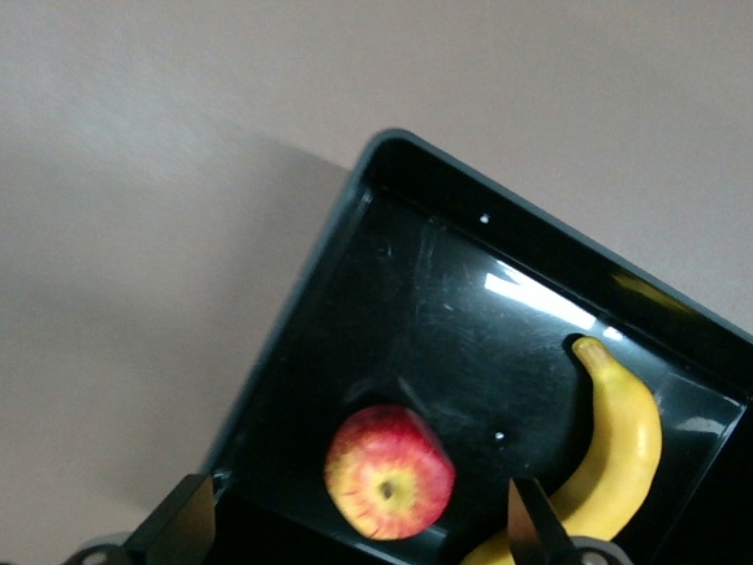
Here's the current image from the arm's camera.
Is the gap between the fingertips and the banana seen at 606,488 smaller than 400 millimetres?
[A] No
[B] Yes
[B]
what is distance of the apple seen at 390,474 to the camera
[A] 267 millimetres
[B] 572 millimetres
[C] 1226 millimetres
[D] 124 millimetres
[A]
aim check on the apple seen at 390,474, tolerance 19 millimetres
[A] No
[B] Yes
[A]
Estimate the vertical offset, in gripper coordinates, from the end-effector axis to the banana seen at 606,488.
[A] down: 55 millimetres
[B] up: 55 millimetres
[A]
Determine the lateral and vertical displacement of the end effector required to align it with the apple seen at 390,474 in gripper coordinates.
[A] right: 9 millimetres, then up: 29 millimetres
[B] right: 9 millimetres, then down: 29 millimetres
[B]
